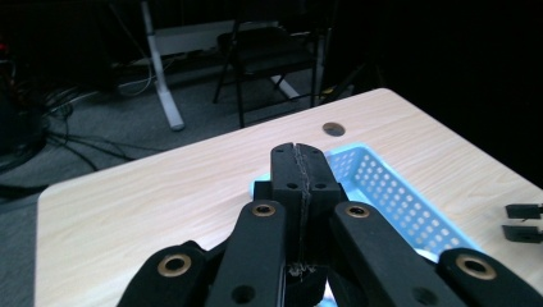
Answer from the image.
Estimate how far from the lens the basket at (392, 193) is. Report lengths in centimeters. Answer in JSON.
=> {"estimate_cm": 42.1}
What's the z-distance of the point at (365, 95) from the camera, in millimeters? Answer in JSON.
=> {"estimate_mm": 724}
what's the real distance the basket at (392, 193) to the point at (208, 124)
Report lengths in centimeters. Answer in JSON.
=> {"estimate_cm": 128.9}
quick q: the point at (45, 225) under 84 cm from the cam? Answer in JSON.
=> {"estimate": true}
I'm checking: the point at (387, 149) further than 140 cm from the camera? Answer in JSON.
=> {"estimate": false}
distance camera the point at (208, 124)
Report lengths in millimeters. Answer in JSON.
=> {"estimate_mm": 1571}
